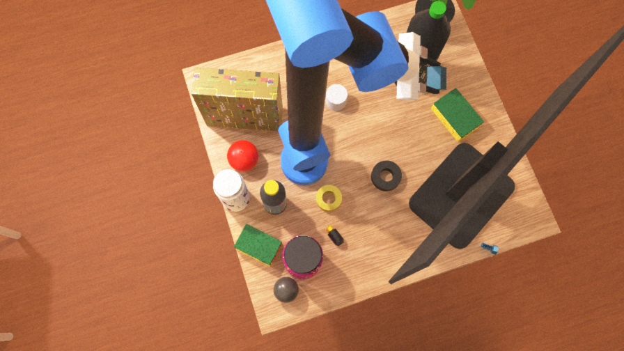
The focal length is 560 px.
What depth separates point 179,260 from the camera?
2164 millimetres

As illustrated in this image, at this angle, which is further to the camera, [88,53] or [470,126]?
[88,53]

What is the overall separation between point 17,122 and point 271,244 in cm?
158.6

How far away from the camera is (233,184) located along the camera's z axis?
3.832ft

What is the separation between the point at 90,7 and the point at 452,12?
1741 mm

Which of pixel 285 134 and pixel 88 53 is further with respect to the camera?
pixel 88 53

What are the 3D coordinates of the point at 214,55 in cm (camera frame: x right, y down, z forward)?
(-41.6, -51.5, 239.2)

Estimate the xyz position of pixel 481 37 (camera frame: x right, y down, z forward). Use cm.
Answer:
(73.9, -60.2, 243.1)

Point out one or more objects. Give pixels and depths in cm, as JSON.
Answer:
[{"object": "cylinder", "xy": [336, 97], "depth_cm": 133.5}, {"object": "sponge", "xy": [258, 245], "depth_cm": 124.5}, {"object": "jar", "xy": [303, 257], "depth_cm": 116.6}]

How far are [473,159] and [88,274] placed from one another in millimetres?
1546

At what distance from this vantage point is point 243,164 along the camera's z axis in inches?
50.19

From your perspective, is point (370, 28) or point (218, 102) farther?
point (218, 102)

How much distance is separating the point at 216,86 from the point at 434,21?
0.468 metres

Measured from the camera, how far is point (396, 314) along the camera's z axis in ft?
6.961

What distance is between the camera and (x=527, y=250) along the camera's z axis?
2.192 meters

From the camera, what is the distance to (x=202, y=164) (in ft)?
7.434

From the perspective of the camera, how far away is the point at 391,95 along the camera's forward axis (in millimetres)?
1387

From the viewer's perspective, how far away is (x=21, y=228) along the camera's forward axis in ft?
7.180
